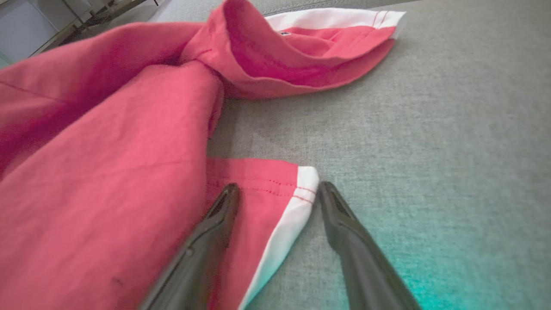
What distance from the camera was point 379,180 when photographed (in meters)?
0.091

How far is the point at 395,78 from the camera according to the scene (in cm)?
12.1

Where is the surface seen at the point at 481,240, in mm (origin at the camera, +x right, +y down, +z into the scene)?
(73, 24, 72)

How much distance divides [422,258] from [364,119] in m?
0.068

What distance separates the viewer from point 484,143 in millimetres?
88

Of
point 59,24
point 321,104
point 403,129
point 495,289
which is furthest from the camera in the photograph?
point 59,24

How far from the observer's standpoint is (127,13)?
6.380 ft

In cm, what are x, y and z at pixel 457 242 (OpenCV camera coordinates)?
(6.5, 2.5, 7.3)

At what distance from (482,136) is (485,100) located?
0.024 meters

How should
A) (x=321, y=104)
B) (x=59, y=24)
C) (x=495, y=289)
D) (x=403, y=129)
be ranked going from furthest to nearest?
(x=59, y=24), (x=321, y=104), (x=403, y=129), (x=495, y=289)

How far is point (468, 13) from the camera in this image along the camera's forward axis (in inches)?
5.70

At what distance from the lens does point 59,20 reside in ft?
5.601

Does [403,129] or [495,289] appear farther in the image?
[403,129]

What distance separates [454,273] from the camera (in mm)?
69

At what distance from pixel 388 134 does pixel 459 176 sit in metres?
0.033

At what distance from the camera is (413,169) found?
0.297 feet

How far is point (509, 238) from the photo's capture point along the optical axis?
7.0 centimetres

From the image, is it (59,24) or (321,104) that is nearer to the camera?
(321,104)

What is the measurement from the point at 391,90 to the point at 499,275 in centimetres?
9.4

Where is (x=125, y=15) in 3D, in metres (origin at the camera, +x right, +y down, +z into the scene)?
(-1.416, -1.471, 1.918)

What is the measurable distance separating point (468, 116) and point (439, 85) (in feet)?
0.080

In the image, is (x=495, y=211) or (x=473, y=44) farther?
(x=473, y=44)

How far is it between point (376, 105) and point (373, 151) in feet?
0.100
